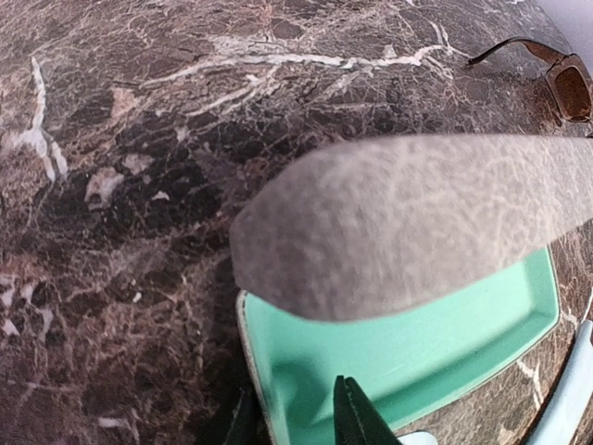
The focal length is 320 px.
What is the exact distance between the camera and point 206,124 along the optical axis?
0.12 m

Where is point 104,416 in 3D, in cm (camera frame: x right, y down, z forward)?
(-6.2, 6.5, 8.1)

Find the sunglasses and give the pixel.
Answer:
(563, 82)

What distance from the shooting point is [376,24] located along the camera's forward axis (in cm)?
15.7

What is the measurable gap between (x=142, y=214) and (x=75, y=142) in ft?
0.14

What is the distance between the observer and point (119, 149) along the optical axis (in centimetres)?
10.4

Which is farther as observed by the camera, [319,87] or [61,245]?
[319,87]

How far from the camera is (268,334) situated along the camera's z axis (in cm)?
10.2

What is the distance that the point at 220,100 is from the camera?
119mm

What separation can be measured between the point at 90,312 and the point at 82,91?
88mm

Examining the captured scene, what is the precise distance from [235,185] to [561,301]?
20.9 cm

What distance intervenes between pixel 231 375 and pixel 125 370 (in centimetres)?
3.6

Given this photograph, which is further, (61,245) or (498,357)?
(498,357)

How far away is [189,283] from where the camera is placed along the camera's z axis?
10.0 cm

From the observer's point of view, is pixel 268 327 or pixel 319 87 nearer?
pixel 268 327

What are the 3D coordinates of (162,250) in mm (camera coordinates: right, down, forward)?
(-42, 9, 100)

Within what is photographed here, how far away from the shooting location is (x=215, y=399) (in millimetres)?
93

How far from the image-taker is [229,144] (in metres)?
0.12
